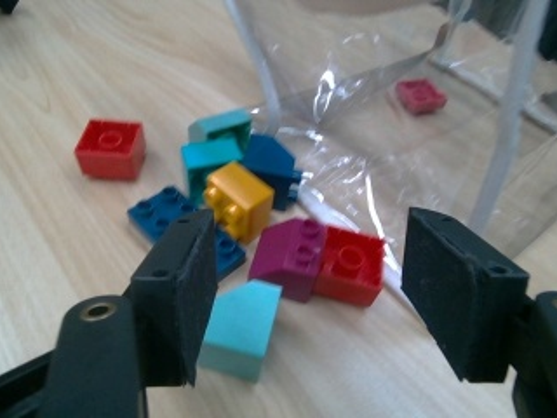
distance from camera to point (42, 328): 17 centimeters
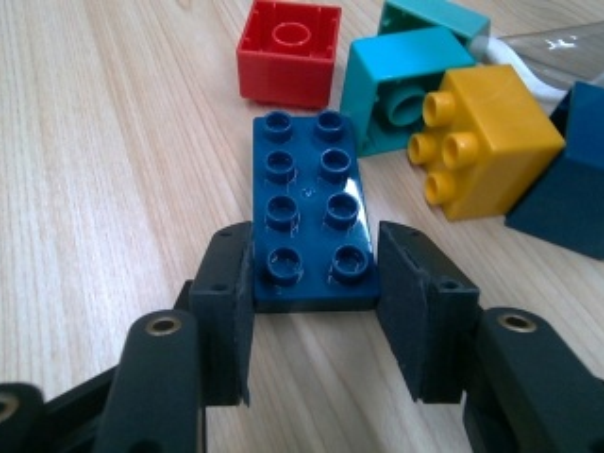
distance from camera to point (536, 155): 10 centimeters
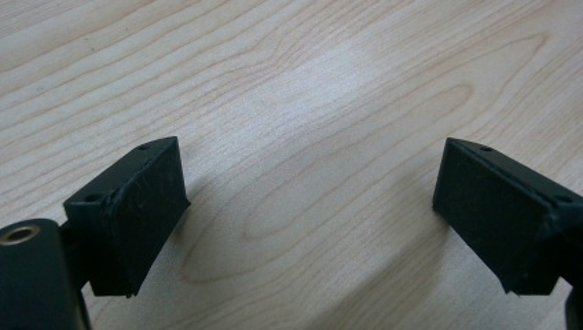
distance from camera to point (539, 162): 11 centimeters
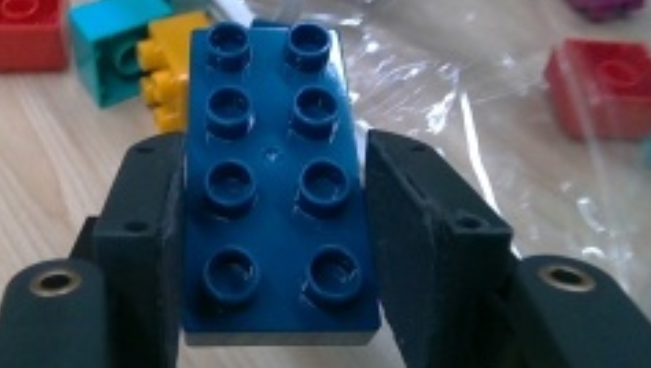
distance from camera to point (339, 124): 13 centimeters
